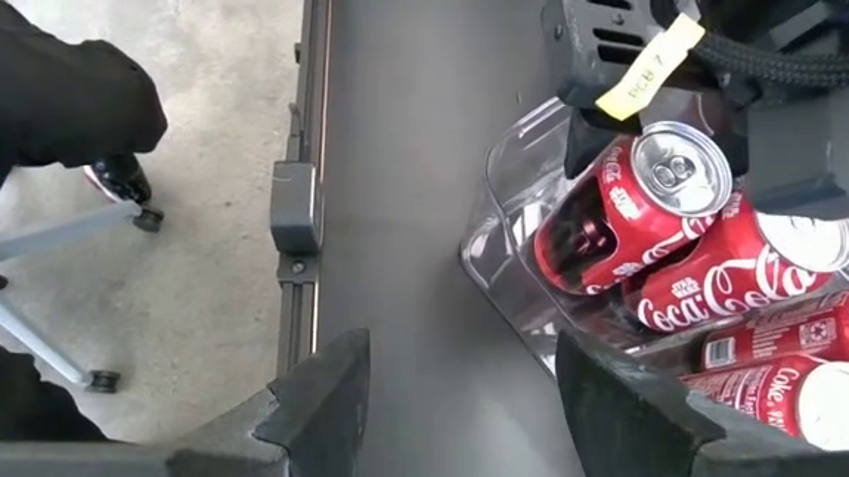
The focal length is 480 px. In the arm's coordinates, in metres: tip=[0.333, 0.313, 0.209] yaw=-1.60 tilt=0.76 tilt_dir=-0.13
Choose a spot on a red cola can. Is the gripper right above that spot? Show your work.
Red cola can: pixel (648, 197)
Going straight down, the gripper lands at: (399, 425)
Gap right in the picture ≈ 0.115 m
Gap up in the picture ≈ 0.101 m
Picture right, in the arm's axes = (cos(yaw), sin(yaw)) = (cos(-1.60), sin(-1.60)) = (-0.029, -1.000)
Picture up, in the arm's axes = (-sin(yaw), cos(yaw)) = (1.000, -0.029)
Move = gap right · picture right + gap up · picture up = 0.115 · (-0.029, -1.000) + 0.101 · (1.000, -0.029) = (0.098, -0.118) m
Target = tip + move = (0.333, 0.313) + (0.098, -0.118) = (0.431, 0.195) m
Length of the move = √(0.098² + (-0.118)²) = 0.153 m
Lined up (within 0.02 m)? 0.153 ≥ 0.02, so no
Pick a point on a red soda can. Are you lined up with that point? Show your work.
Red soda can: pixel (826, 327)
Going straight down, the gripper lands at: (399, 425)
Gap right in the picture ≈ 0.209 m
Gap up in the picture ≈ 0.042 m
Picture right, in the arm's axes = (cos(yaw), sin(yaw)) = (cos(-1.60), sin(-1.60)) = (-0.029, -1.000)
Picture up, in the arm's axes = (-sin(yaw), cos(yaw)) = (1.000, -0.029)
Move = gap right · picture right + gap up · picture up = 0.209 · (-0.029, -1.000) + 0.042 · (1.000, -0.029) = (0.036, -0.210) m
Target = tip + move = (0.333, 0.313) + (0.036, -0.210) = (0.369, 0.103) m
Length of the move = √(0.036² + (-0.210)²) = 0.213 m
Lined up (within 0.02 m)? 0.213 ≥ 0.02, so no
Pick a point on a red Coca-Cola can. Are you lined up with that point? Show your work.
Red Coca-Cola can: pixel (767, 257)
Going straight down, the gripper lands at: (399, 425)
Gap right in the picture ≈ 0.171 m
Gap up in the picture ≈ 0.071 m
Picture right, in the arm's axes = (cos(yaw), sin(yaw)) = (cos(-1.60), sin(-1.60)) = (-0.029, -1.000)
Picture up, in the arm's axes = (-sin(yaw), cos(yaw)) = (1.000, -0.029)
Move = gap right · picture right + gap up · picture up = 0.171 · (-0.029, -1.000) + 0.071 · (1.000, -0.029) = (0.066, -0.173) m
Target = tip + move = (0.333, 0.313) + (0.066, -0.173) = (0.399, 0.140) m
Length of the move = √(0.066² + (-0.173)²) = 0.185 m
Lined up (within 0.02 m)? 0.185 ≥ 0.02, so no
